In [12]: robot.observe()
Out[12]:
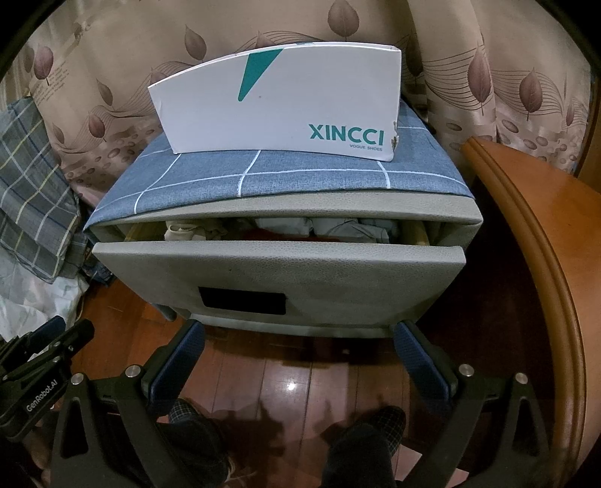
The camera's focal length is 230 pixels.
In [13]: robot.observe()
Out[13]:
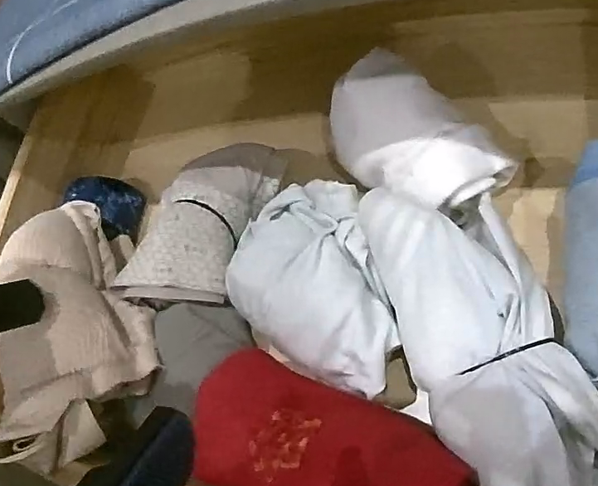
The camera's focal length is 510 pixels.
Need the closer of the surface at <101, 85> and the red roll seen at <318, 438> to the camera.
The red roll seen at <318, 438>
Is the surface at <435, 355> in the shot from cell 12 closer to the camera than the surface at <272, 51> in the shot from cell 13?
Yes
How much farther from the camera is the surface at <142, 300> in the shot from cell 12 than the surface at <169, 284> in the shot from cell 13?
40.0cm
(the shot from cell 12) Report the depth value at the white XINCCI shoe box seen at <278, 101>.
18.3cm
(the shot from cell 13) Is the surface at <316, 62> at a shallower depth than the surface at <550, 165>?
No
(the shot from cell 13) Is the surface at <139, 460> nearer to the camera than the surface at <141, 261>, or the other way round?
The surface at <139, 460>
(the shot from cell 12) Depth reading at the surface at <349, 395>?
44.9cm
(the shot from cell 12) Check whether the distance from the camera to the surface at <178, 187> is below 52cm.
Yes
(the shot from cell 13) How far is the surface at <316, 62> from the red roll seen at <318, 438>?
24.5cm
